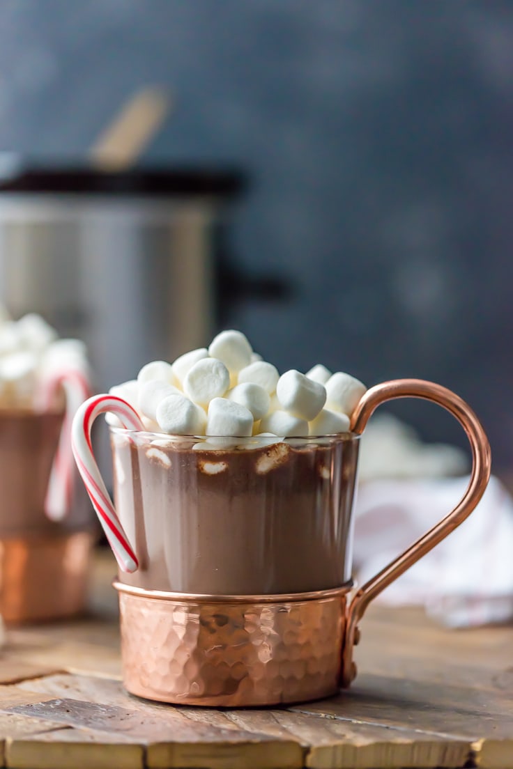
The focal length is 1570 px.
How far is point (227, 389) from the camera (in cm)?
51.4
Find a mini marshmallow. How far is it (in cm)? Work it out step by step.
Location: (300, 395)
Opposite edges: (281, 376), (318, 413)
Size in the image = √((318 - 281)² + (413 - 376)²) = 52 px
True size ≈ 1.7 cm
Distance = focal length × true size / size in the image = 1570 × 1.7 / 52 = 51.3 cm
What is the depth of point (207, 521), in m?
0.506
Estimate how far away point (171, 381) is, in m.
0.526
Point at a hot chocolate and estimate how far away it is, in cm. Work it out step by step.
Location: (236, 514)
Opposite edges: (116, 507), (349, 520)
Size in the image = √((349 - 116)² + (520 - 507)²) = 233 px
True size ≈ 7.6 cm
Distance = focal length × true size / size in the image = 1570 × 7.6 / 233 = 51.2 cm
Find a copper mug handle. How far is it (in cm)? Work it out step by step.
Location: (442, 524)
Opposite edges: (346, 686), (447, 391)
Size in the image = √((447 - 346)² + (686 - 391)²) = 312 px
True size ≈ 10.5 cm
Distance = focal length × true size / size in the image = 1570 × 10.5 / 312 = 52.8 cm
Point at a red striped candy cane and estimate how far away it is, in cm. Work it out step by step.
Location: (95, 473)
Opposite edges: (95, 396), (119, 567)
Size in the image = √((119 - 95)² + (567 - 396)²) = 173 px
True size ≈ 5.7 cm
Distance = focal length × true size / size in the image = 1570 × 5.7 / 173 = 51.7 cm
